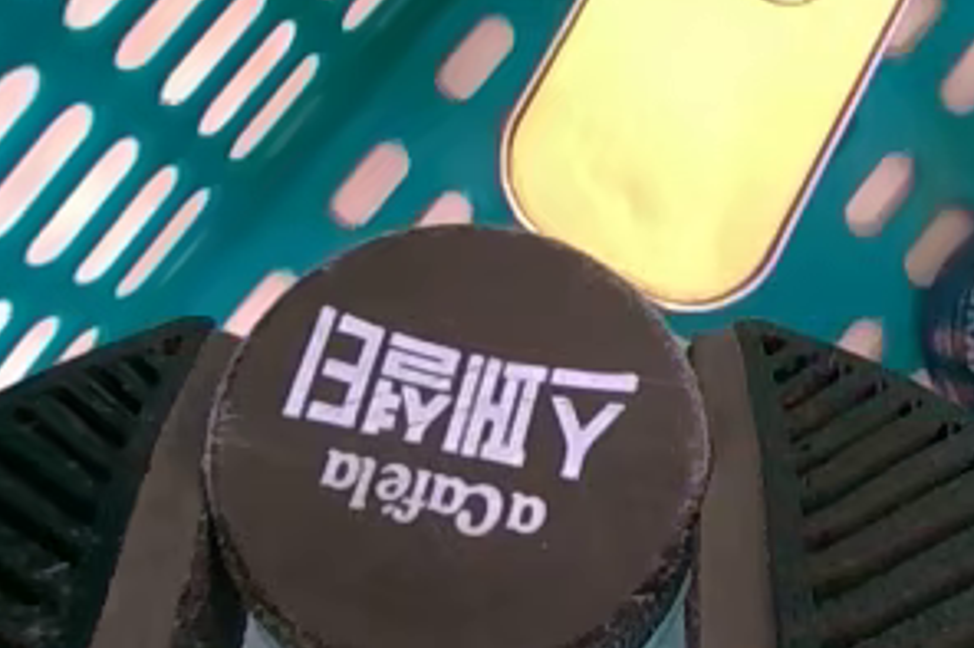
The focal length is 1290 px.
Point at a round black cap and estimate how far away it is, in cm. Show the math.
Location: (459, 445)
Endpoints: (208, 480), (702, 480)
Span in pixels = 702 - 208 = 494 px
Real span ≈ 3.9 cm
Depth = focal length × real span / span in pixels = 1290 × 3.9 / 494 = 10.2 cm
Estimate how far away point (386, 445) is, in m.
0.102
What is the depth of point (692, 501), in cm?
10.0
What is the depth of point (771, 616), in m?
0.086
